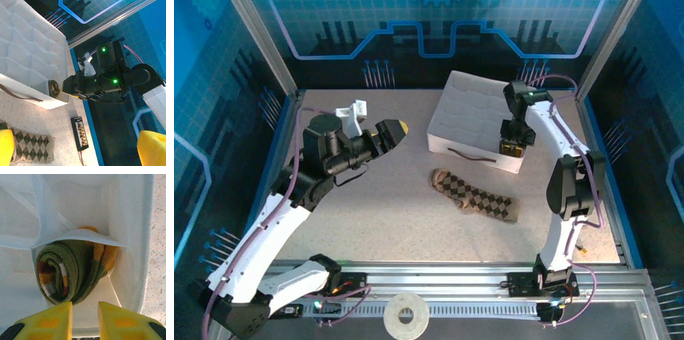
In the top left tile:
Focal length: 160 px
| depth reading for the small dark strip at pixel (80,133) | 686 millimeters |
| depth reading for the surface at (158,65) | 721 millimeters |
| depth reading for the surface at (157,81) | 345 millimeters |
